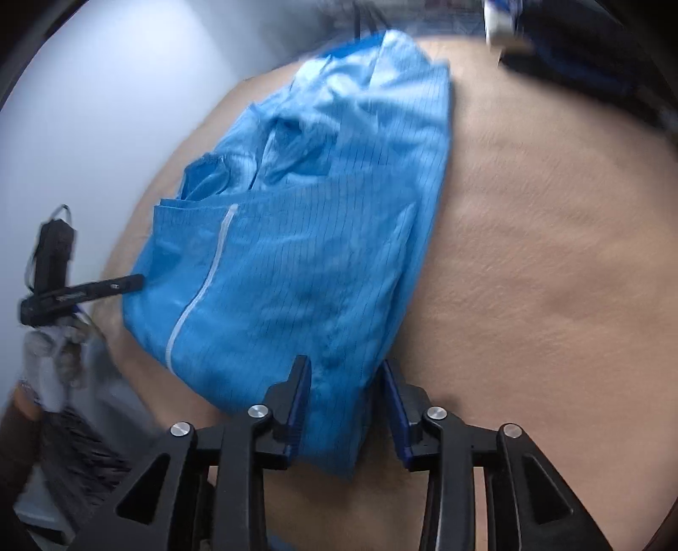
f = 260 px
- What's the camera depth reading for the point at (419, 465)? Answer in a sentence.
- From the lens, the point at (419, 465) is about 7 cm away.
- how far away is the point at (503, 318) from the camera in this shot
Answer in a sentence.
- The depth of the point at (503, 318) is 12 cm.
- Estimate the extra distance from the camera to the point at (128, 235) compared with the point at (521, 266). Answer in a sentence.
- The depth offset of the point at (128, 235) relative to the point at (521, 266) is 28 cm.
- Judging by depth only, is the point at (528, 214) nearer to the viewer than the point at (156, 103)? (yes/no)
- yes
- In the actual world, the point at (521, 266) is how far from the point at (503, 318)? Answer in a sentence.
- Measured in 3D, the distance from the point at (521, 266) to the point at (503, 318) is 4 cm.
